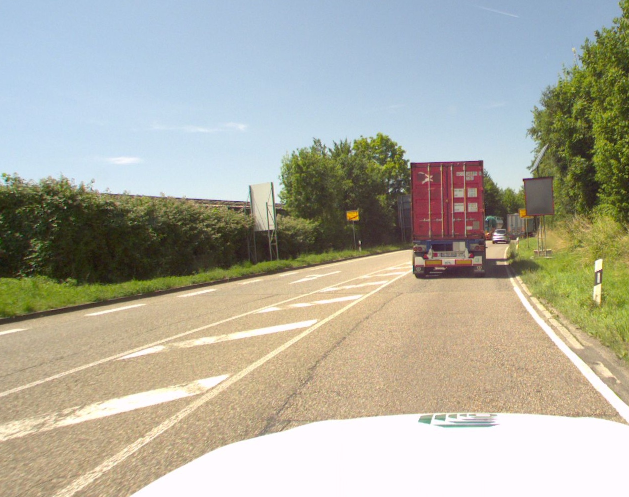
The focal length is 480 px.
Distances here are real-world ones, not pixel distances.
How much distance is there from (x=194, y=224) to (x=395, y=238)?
3336cm

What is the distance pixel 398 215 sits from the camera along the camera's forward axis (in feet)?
193

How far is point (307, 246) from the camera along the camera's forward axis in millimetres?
31574

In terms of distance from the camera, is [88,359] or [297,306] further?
[297,306]

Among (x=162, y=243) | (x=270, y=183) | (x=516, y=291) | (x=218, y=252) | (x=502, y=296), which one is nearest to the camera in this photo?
(x=502, y=296)

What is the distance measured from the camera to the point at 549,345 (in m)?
5.75

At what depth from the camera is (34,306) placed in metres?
12.4

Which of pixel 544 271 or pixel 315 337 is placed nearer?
pixel 315 337

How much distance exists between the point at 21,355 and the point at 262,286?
833cm

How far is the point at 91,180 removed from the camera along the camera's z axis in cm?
1817

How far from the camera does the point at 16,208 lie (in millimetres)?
17588

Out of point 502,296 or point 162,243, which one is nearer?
point 502,296

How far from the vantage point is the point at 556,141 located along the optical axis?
2376cm

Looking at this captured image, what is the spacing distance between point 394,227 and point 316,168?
1585cm

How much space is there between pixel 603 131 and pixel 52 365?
50.4 feet

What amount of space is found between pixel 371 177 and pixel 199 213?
25724mm

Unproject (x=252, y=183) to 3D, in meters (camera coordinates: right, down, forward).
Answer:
(-2.75, -3.22, 26.03)

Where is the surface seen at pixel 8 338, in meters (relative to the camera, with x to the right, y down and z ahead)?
(-4.56, 1.37, 9.37)

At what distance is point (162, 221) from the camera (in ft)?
65.4

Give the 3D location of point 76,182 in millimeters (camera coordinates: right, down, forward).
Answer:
(-7095, -2116, 18016)

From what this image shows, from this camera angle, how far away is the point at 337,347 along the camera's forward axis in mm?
6684

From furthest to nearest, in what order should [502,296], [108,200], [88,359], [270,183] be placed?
1. [270,183]
2. [108,200]
3. [502,296]
4. [88,359]

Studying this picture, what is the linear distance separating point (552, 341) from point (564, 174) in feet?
69.4
